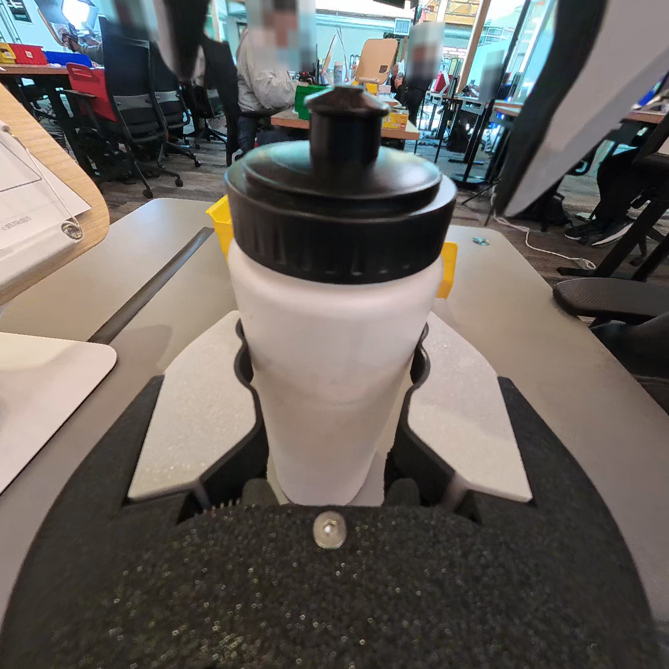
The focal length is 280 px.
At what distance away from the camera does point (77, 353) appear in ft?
0.913

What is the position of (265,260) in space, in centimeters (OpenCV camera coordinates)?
(-1.7, -1.9, 7.1)

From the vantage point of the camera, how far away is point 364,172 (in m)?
0.068

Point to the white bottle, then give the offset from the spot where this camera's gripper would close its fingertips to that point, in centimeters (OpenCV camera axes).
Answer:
[333, 362], offset (0.1, 1.8, -5.8)

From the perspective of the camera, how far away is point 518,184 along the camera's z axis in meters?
0.068

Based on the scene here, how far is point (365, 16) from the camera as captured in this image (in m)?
3.717

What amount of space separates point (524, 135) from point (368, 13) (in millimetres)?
5506

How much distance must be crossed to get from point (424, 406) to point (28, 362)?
36.8 centimetres

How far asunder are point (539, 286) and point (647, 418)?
240 mm

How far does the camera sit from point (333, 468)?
14.1cm

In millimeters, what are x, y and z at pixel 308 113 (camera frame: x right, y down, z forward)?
(-131, -1096, 1394)

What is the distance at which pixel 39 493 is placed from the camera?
193mm

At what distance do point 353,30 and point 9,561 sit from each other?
519.3cm

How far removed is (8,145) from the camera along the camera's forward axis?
19.3 centimetres

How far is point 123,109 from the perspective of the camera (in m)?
2.062

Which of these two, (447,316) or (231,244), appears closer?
(231,244)

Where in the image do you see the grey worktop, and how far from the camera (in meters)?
(514, 325), 0.370 meters

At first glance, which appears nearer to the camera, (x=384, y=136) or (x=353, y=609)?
(x=353, y=609)

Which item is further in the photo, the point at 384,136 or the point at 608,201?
the point at 608,201
